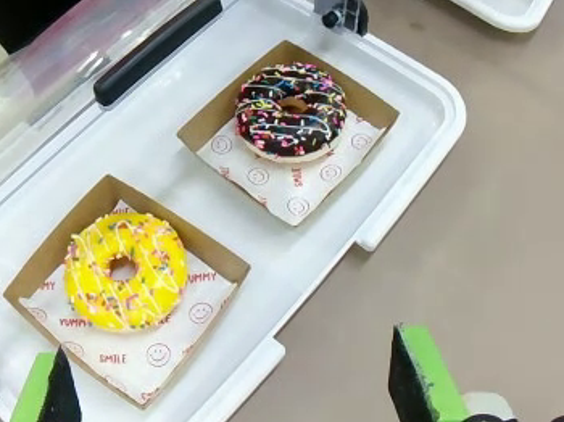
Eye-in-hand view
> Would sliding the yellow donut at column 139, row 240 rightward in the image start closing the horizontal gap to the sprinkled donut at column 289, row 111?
Yes
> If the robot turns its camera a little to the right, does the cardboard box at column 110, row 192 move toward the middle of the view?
No
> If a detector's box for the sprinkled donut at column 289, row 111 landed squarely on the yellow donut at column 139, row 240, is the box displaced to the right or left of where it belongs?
Left
